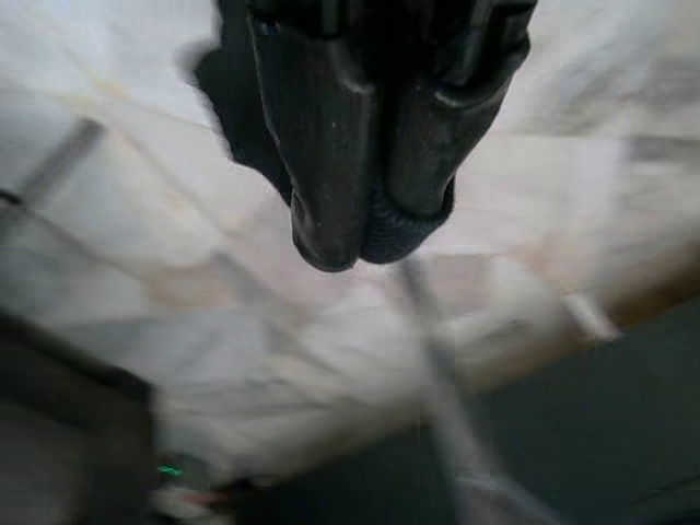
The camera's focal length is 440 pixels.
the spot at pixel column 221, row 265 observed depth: 975 millimeters.
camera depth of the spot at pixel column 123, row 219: 874 millimeters.
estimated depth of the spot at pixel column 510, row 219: 1001 millimeters.
